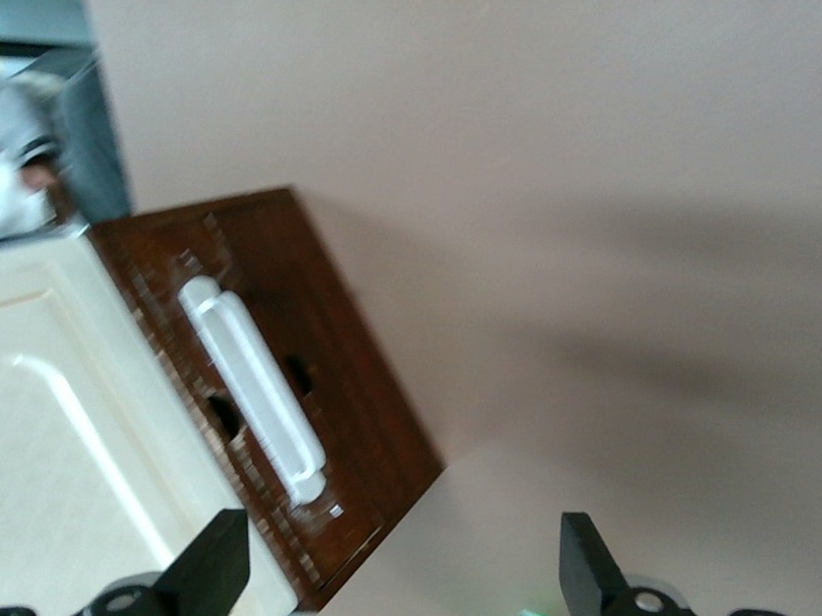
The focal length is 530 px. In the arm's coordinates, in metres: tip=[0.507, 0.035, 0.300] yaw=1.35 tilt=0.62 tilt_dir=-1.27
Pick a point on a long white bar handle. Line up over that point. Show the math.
Long white bar handle: pixel (252, 389)
Spot straight below the gripper: (634, 236)
Gap right in the image ≈ -0.244 m
Gap up in the image ≈ -0.118 m
Image right, in the arm's axes = (cos(yaw), sin(yaw)) = (cos(1.35), sin(1.35)) = (0.219, 0.976)
Image up, in the arm's axes = (-sin(yaw), cos(yaw)) = (-0.976, 0.219)
Move = gap right × image right + gap up × image up = -0.244 × (0.219, 0.976) + (-0.118) × (-0.976, 0.219) = (0.062, -0.264) m
Target = tip + move = (0.507, 0.035) + (0.062, -0.264) = (0.569, -0.229) m
Distance to move = √(0.062² + (-0.264)²) = 0.271 m
Already lined up (within 0.02 m)? 0.271 ≥ 0.02, so no
